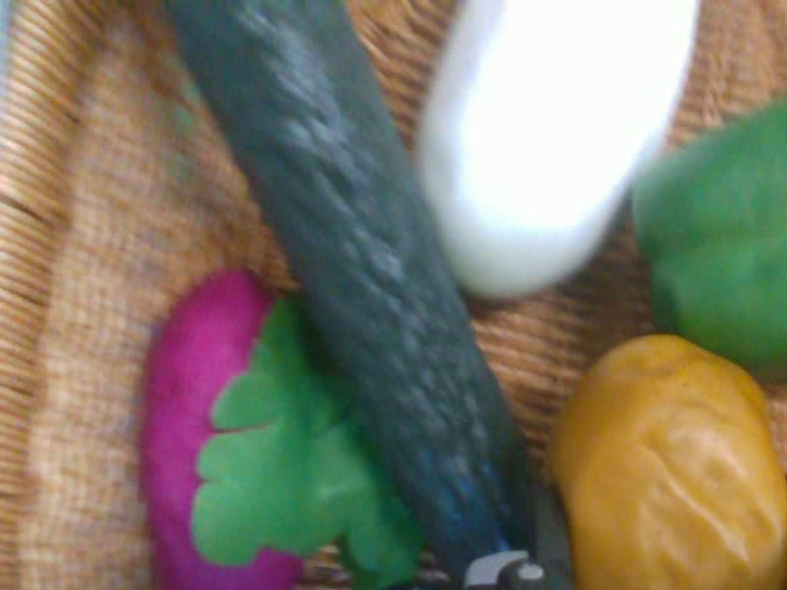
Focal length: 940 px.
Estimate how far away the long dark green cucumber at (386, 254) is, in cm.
20.7
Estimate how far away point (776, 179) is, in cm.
20.2
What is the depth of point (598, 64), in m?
0.225
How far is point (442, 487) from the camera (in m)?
0.210
